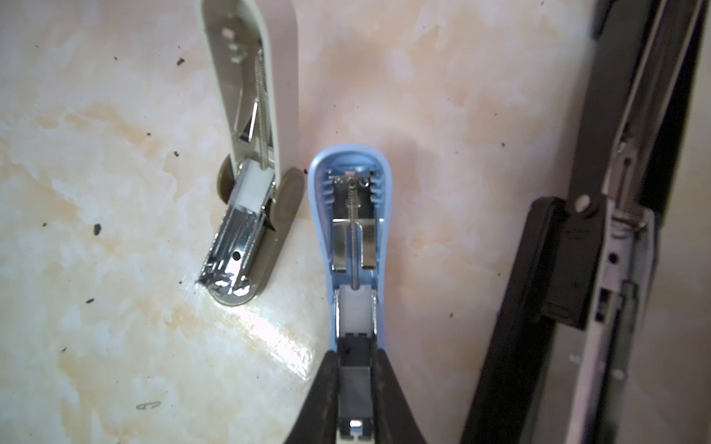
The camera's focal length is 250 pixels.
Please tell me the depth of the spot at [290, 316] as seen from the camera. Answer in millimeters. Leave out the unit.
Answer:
118
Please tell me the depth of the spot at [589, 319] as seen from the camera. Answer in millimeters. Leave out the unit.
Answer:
81
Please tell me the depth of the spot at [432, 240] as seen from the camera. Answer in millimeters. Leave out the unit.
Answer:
116
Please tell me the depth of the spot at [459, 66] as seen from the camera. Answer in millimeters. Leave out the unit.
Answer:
121
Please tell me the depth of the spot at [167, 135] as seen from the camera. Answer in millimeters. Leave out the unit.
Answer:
130
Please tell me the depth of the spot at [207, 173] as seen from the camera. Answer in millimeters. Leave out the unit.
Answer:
127
